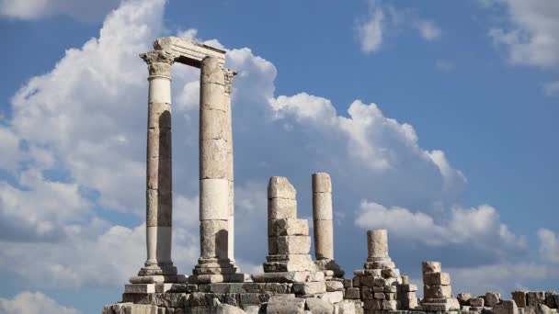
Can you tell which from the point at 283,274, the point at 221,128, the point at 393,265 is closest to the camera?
the point at 283,274

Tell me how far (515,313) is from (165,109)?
13067 millimetres

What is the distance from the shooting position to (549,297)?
24.1 meters

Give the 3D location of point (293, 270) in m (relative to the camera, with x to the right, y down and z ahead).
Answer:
(0.38, 3.05, 20.69)

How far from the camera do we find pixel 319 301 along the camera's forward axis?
19016 millimetres

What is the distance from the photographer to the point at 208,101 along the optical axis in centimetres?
2409

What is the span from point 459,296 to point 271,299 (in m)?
11.7

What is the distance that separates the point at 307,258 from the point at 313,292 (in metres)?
1.61

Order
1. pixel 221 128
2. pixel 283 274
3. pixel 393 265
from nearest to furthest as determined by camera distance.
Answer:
pixel 283 274, pixel 221 128, pixel 393 265

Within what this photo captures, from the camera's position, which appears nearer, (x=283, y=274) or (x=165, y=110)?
(x=283, y=274)

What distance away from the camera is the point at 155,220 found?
25.8 m

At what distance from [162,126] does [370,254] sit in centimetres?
977

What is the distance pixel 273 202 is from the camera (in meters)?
22.0

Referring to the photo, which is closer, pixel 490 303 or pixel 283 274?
pixel 283 274

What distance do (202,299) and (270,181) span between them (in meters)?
3.92

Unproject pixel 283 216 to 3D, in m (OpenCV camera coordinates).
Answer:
(0.12, 1.68, 21.88)

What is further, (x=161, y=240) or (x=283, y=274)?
(x=161, y=240)

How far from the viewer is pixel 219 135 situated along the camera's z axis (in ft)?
78.6

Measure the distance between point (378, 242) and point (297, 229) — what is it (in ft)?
30.9

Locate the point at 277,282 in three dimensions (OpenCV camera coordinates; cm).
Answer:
(-6, 336, 2062)

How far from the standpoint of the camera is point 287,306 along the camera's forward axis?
18.8 meters

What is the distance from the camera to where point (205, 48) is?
91.4 feet

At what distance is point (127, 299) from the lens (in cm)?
2502
